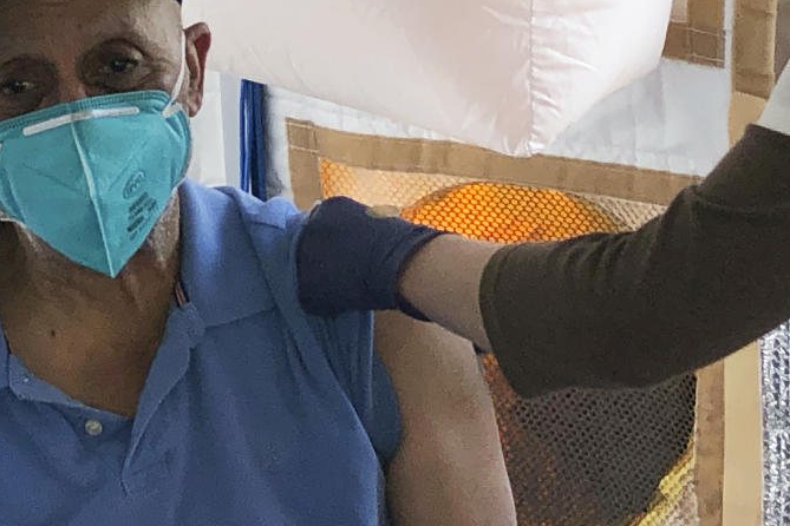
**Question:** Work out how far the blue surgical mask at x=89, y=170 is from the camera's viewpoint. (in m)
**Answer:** The depth is 1.34 m.

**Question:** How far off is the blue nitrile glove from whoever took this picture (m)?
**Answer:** Approximately 1.35 m.

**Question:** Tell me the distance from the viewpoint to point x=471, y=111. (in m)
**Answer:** It's 1.55 m away.

